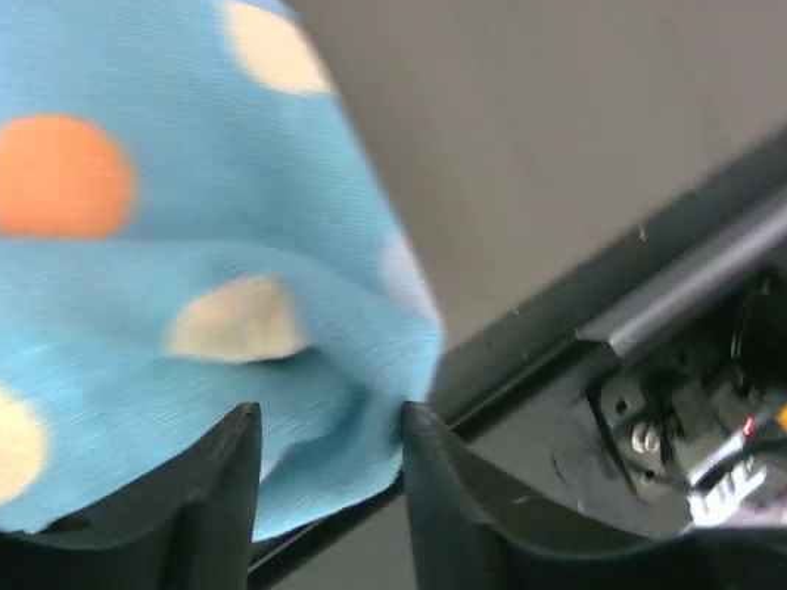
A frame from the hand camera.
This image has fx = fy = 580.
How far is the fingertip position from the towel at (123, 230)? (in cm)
8.8

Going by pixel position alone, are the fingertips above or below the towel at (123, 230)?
below

